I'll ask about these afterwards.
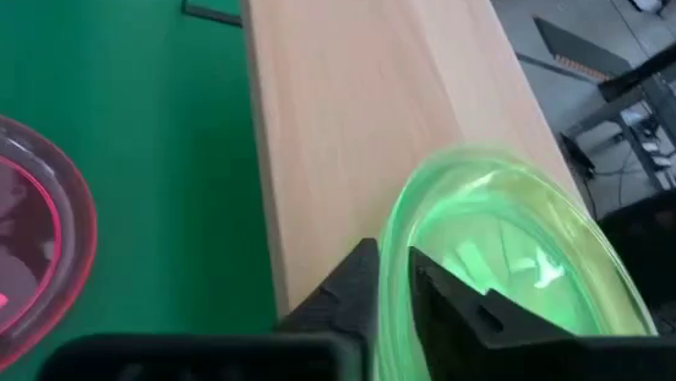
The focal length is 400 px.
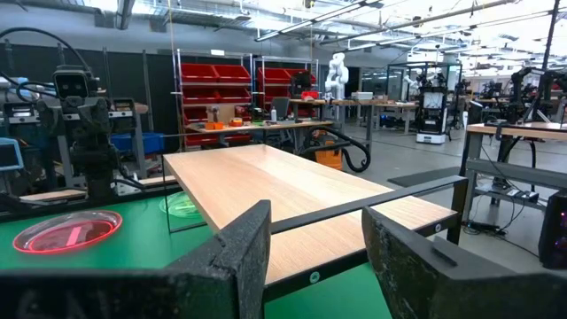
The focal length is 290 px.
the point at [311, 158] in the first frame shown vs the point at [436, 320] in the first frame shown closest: point at [436, 320] in the first frame shown
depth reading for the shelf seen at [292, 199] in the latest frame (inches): 11.3
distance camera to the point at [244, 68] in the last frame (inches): 174.2
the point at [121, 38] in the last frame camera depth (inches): 170.8
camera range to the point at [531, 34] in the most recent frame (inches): 184.1
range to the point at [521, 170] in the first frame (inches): 7.1
